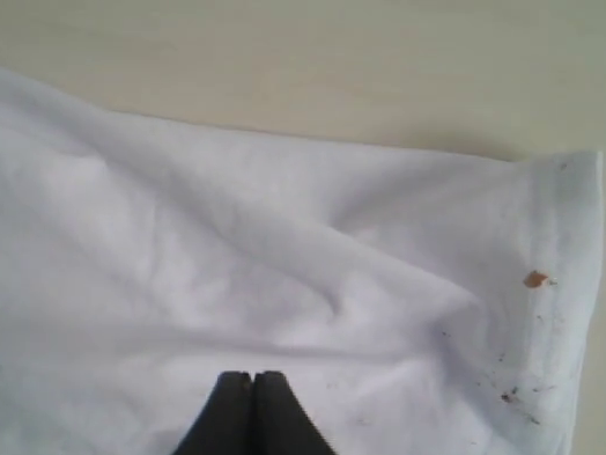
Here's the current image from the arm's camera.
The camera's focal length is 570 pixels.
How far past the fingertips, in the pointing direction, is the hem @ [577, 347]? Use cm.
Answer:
Approximately 9.4 centimetres
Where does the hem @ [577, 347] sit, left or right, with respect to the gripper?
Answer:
Right
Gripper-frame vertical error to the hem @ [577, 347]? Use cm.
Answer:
3.9 centimetres down
